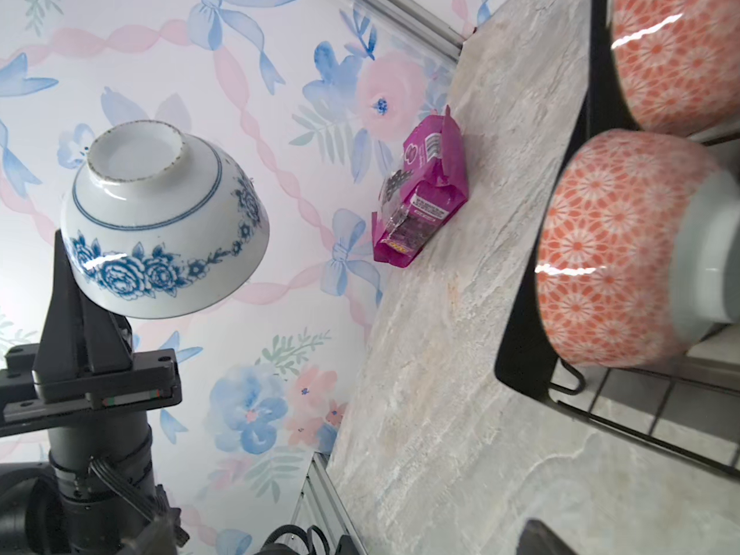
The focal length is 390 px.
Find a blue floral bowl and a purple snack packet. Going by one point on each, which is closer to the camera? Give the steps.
Blue floral bowl: pixel (163, 216), depth ≈ 19.4 cm
Purple snack packet: pixel (423, 194), depth ≈ 49.3 cm
Depths: 19.4 < 49.3
Closer to the camera: blue floral bowl
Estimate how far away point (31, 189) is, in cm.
52.9
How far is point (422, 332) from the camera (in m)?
0.509
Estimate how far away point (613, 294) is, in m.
0.173
